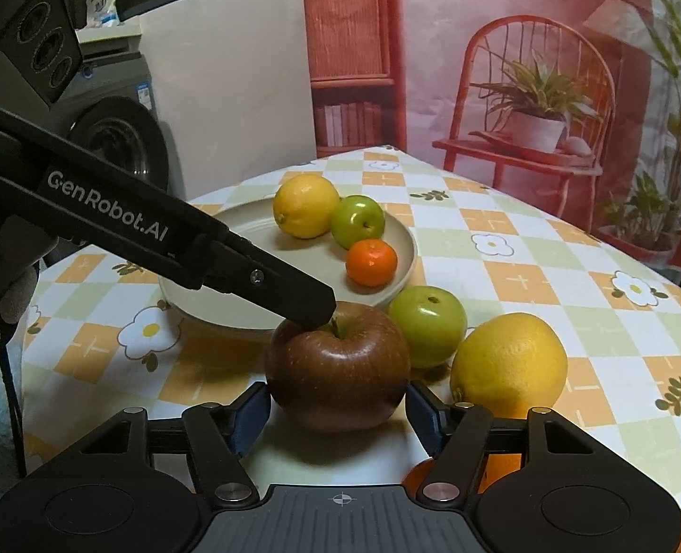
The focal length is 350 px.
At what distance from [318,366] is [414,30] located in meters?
0.77

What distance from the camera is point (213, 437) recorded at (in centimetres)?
7.3

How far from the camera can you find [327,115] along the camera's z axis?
2.472 ft

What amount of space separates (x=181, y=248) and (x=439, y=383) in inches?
6.17

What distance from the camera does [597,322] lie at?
219mm

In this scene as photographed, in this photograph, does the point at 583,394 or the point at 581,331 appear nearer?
the point at 583,394

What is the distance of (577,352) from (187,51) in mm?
1301

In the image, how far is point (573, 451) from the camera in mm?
62

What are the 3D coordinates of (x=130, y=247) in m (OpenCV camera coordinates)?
(-0.049, -0.008, 0.073)

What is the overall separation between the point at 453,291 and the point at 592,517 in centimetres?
22.4

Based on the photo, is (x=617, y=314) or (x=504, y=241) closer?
(x=617, y=314)

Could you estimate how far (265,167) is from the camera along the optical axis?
1169 mm

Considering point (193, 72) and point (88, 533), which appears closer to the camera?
point (88, 533)

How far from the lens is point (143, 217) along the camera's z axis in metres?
0.07

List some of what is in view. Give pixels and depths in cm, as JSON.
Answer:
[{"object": "red apple", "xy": [338, 370], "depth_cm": 11.8}]

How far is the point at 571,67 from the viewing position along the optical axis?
574mm

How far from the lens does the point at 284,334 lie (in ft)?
0.43

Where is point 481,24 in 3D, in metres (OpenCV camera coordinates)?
(0.301, -0.553, 0.574)
